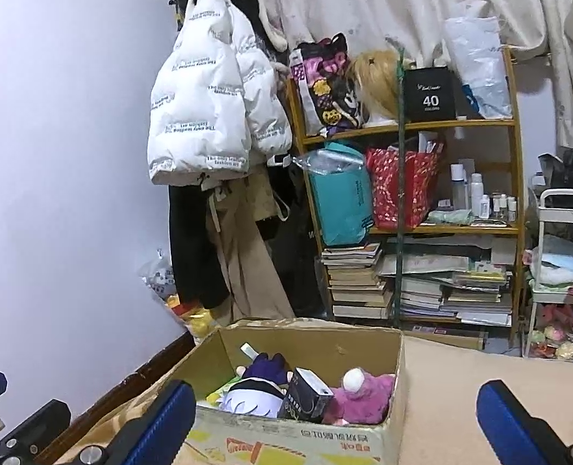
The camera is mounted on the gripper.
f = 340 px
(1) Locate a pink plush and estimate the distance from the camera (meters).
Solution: x=363, y=393, 0.268 metres
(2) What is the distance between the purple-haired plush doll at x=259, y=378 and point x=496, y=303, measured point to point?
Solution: 0.923 metres
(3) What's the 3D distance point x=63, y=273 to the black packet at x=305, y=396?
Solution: 1.105 metres
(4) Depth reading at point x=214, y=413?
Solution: 0.272 metres
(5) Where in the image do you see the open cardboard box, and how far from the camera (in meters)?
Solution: x=295, y=448, 0.251 metres
